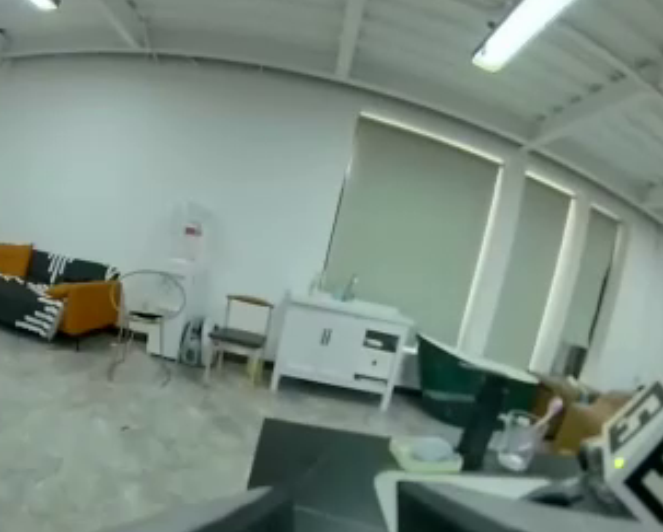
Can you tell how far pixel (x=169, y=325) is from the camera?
96.2 inches
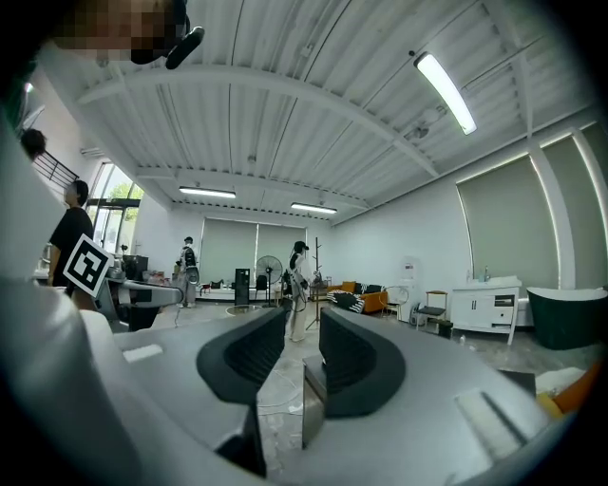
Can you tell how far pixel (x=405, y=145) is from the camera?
57.1 inches
